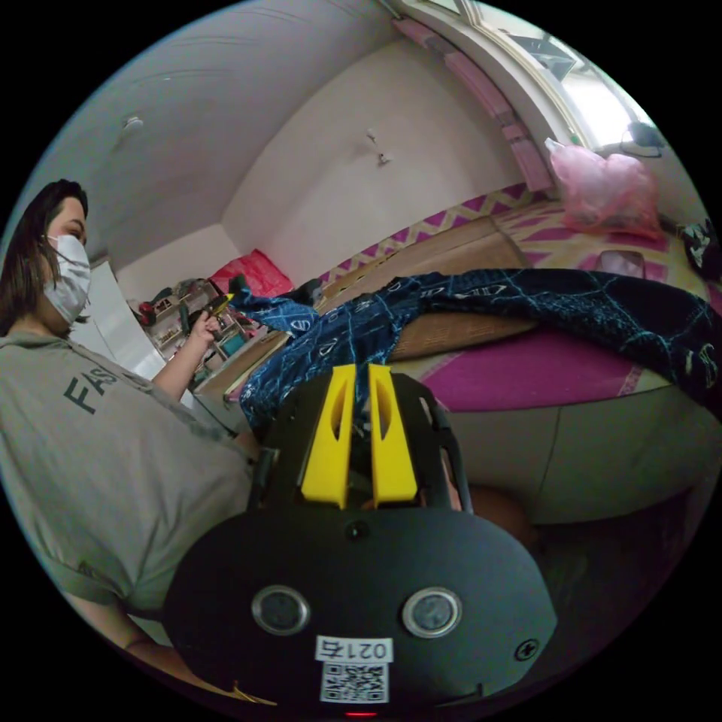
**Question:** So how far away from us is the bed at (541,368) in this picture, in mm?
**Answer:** The camera is separated from the bed at (541,368) by 195 millimeters.

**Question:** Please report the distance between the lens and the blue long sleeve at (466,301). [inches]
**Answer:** The distance from the camera to the blue long sleeve at (466,301) is 14.2 inches.

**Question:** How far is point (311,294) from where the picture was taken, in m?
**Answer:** Point (311,294) appears at a camera distance of 1.249 meters.

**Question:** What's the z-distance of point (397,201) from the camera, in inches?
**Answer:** The camera sees point (397,201) at a depth of 82.8 inches.

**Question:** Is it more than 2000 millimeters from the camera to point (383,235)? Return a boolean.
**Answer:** True

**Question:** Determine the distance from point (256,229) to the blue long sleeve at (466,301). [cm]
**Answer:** Taking depth into account, point (256,229) and the blue long sleeve at (466,301) are 421.4 centimeters apart.

